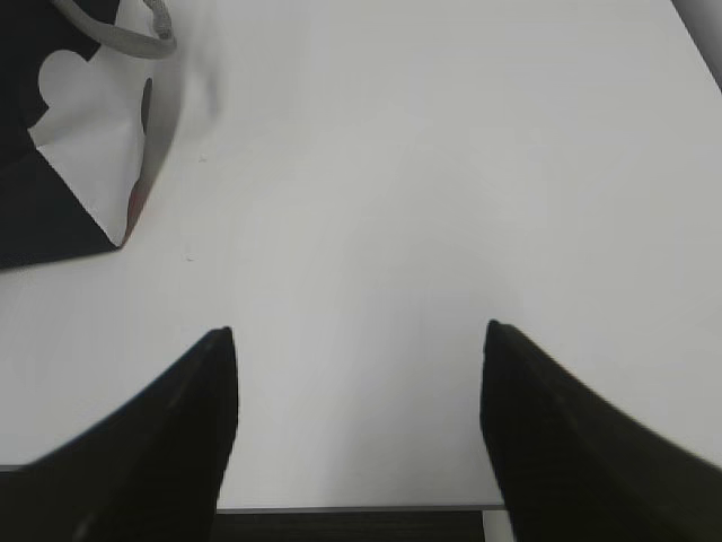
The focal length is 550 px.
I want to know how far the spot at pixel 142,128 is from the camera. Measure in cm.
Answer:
43.2 centimeters
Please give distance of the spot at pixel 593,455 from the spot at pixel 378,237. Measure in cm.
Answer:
33.8 centimeters
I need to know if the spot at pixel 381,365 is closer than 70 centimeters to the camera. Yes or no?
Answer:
Yes
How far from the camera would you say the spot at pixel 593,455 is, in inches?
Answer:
2.9 inches
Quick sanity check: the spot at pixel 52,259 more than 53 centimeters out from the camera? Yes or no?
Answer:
No
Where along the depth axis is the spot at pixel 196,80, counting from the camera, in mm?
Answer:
519 millimeters
